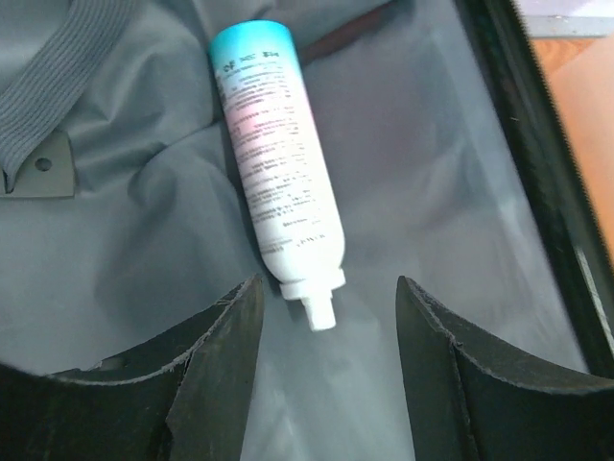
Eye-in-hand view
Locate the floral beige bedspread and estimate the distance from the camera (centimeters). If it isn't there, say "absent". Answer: absent
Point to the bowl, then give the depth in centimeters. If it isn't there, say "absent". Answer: absent
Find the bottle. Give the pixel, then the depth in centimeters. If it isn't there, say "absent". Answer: [276, 158], 20.1cm
